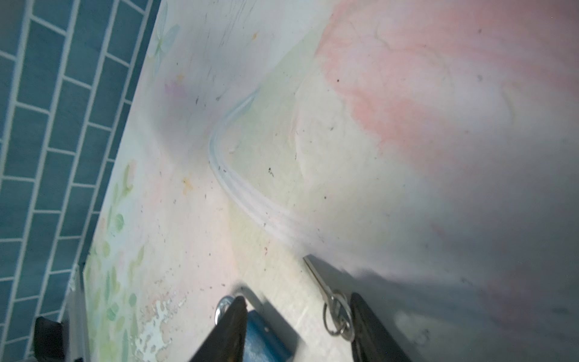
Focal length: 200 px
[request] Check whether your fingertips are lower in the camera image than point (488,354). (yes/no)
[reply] No.
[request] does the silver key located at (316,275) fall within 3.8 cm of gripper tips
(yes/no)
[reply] Yes.
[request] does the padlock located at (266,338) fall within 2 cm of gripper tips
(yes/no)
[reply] No.
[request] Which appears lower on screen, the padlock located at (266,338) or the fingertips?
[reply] The padlock located at (266,338).
